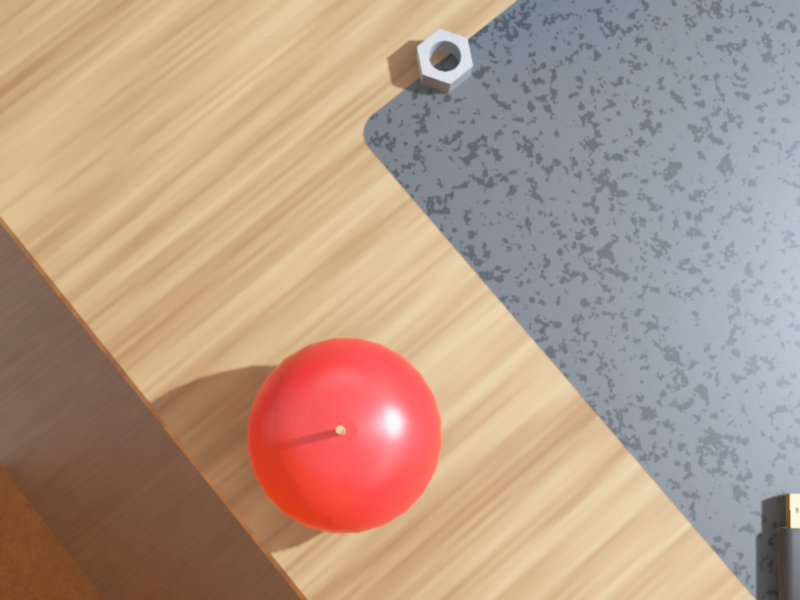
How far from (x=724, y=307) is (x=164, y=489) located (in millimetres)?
741

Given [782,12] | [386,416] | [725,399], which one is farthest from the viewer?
[782,12]

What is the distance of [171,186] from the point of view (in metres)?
0.393

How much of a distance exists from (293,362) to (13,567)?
623 mm

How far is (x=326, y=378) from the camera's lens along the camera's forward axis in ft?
1.068

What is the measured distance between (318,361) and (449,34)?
5.60 inches

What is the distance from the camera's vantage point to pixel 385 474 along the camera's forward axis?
0.322 metres

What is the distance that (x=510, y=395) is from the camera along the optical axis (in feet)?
1.251

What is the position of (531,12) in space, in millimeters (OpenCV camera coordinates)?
(51, -112, 406)

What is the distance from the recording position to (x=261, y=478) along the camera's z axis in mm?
334

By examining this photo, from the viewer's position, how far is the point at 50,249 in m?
0.388

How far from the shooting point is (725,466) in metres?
0.378

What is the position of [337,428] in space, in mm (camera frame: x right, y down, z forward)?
(-19, 38, 309)

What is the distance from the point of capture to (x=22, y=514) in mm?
967

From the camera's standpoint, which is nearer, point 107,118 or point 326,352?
point 326,352

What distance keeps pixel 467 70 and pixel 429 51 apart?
1.6 centimetres

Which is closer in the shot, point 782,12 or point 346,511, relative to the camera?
point 346,511
